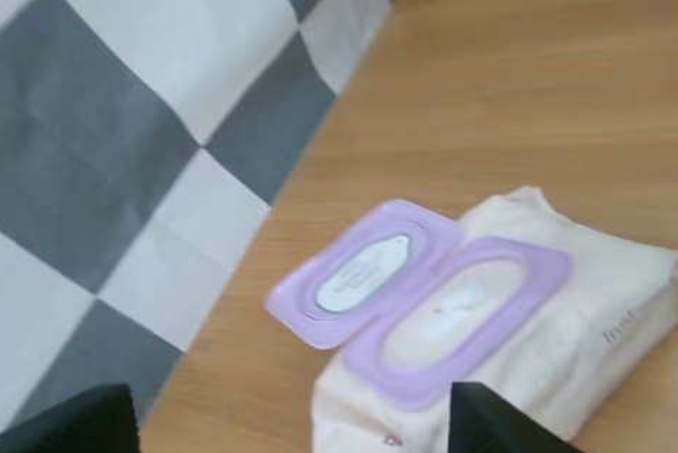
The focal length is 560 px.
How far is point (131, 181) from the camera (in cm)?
42.9
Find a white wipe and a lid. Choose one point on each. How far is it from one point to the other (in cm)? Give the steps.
White wipe: at (614, 311), depth ≈ 24.1 cm
Lid: at (371, 269), depth ≈ 31.8 cm
Gap in the image plane ≈ 10.4 cm
Depth gap = 31.8 − 24.1 = 7.7 cm
Straight-line distance = √(gap in the image plane² + depth gap²) = √(10.4² + 7.7²) = 12.9 cm
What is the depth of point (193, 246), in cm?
46.3
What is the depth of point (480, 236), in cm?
30.0
